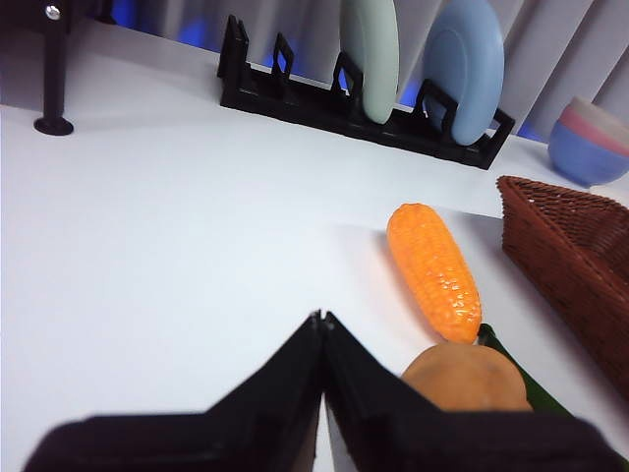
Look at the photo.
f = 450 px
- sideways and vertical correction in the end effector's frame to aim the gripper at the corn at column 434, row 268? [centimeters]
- right 8.0 centimeters, down 6.0 centimeters
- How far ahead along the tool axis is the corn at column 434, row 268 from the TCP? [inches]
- approximately 6.8 inches
